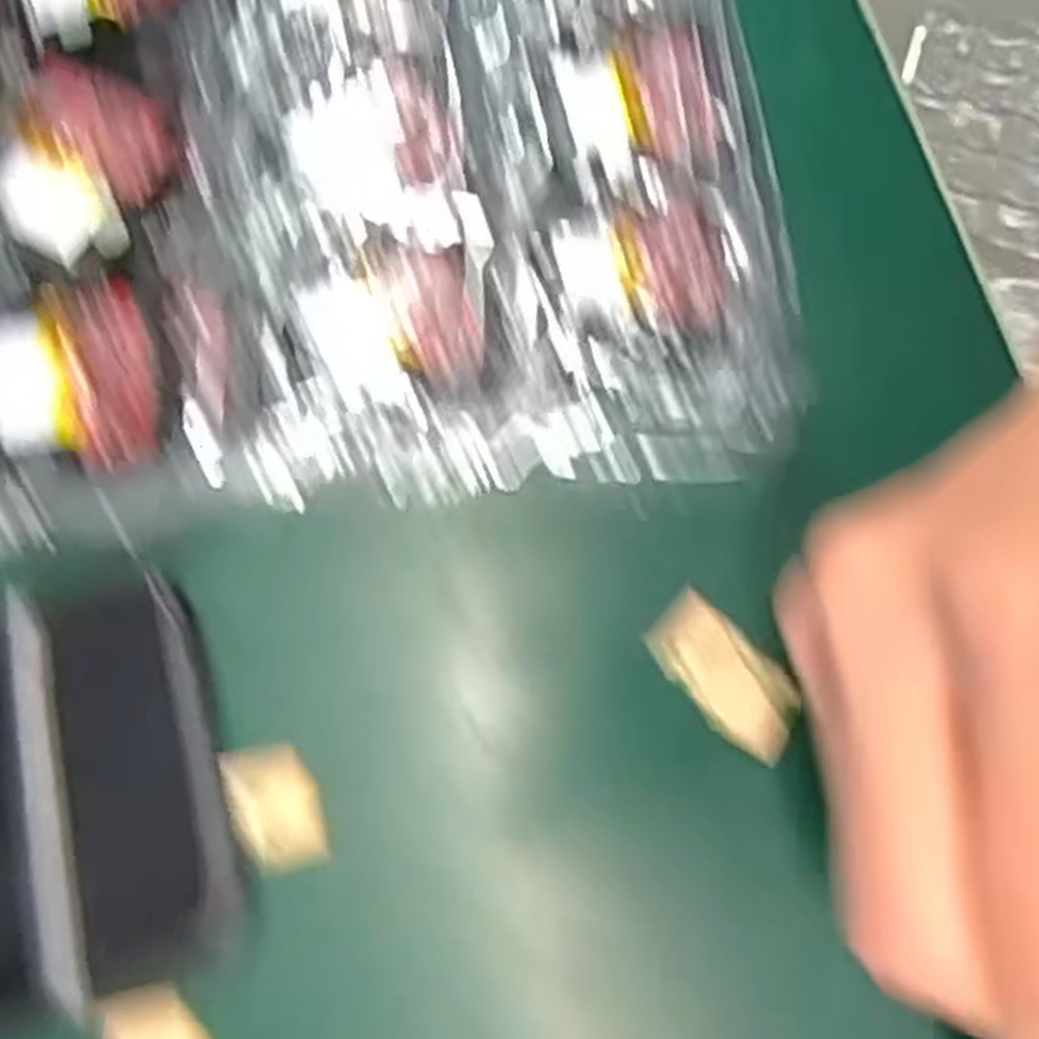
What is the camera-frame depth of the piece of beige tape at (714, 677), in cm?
22.9
